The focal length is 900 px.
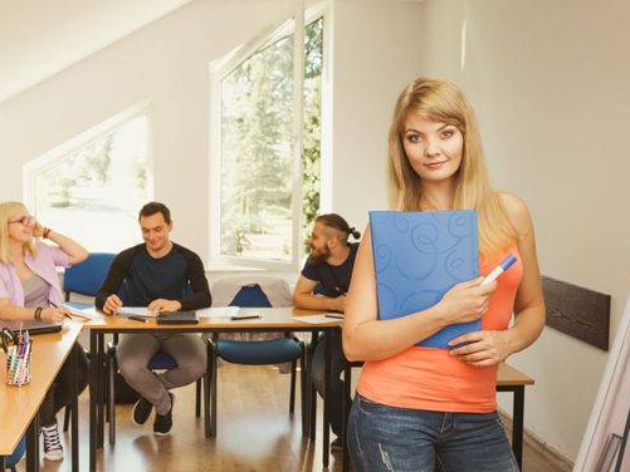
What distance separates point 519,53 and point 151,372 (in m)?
2.69

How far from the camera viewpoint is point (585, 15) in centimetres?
424

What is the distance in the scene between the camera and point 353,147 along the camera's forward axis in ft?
22.5

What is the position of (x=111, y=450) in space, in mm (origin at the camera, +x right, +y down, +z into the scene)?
(-1056, 1111, 4644)

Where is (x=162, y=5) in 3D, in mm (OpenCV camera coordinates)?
(-1049, -1591, 6175)

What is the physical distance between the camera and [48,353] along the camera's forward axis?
3481 mm

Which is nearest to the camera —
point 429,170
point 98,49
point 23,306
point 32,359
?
point 429,170

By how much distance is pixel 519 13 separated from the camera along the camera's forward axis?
16.4 feet

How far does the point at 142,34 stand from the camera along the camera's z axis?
6.60m

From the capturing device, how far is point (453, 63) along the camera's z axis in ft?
20.3

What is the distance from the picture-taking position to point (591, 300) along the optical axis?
4.05 meters

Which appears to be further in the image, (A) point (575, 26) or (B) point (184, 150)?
(B) point (184, 150)

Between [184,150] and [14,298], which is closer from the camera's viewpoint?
[14,298]

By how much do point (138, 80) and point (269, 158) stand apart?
1123 millimetres

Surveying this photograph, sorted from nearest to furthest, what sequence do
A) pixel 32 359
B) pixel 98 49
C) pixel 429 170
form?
pixel 429 170 → pixel 32 359 → pixel 98 49

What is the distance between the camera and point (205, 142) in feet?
22.0

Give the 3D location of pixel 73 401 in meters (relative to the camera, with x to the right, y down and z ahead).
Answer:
(-1.09, 0.74, 4.03)

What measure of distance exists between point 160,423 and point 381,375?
12.0 ft

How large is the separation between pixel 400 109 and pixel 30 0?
2.81 meters

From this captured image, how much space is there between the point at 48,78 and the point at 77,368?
10.2ft

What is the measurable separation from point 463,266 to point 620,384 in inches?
19.9

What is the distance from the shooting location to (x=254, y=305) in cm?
536

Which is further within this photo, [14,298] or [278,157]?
[278,157]
